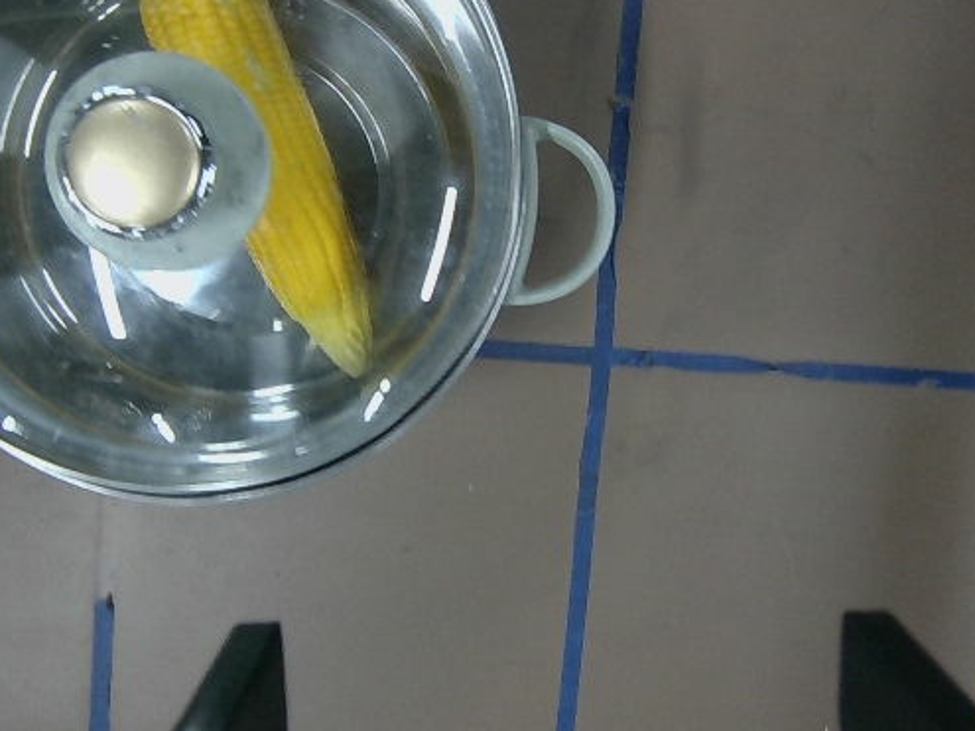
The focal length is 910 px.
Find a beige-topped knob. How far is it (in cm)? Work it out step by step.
Position in the image: (132, 152)
Opposite edges: (65, 162), (201, 162)
Size in the image = 201 - 65 = 136 px
Physical size ~ 3.9 cm
Depth = focal length * physical size / size in the image = 910 * 3.9 / 136 = 26.1 cm
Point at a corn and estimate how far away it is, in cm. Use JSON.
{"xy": [201, 4], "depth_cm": 35.6}
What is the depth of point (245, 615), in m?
0.478
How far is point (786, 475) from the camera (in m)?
0.488
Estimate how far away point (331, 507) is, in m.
0.476
